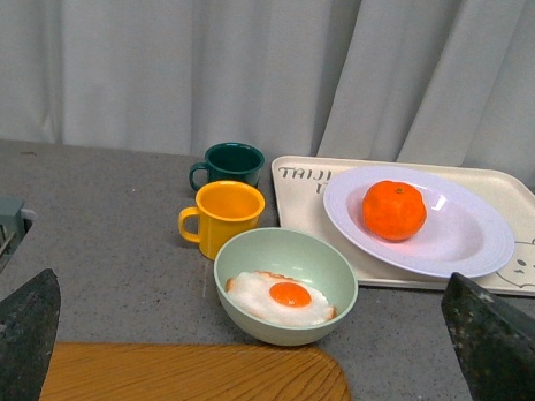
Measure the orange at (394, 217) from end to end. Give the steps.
Actual size ≈ 7.3 cm
Endpoints: (394, 181), (394, 241)
Apparent size = 241 − 181 = 60 px
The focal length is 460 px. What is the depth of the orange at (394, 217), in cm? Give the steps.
Distance from the camera = focal length × actual size ÷ apparent size = 460 × 7.3 ÷ 60 = 56.0 cm
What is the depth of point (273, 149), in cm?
71.1
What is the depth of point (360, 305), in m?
0.487
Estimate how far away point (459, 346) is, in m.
0.093
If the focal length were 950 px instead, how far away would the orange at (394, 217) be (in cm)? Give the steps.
Distance from the camera = focal length × actual size ÷ apparent size = 950 × 7.3 ÷ 60 = 115.6 cm
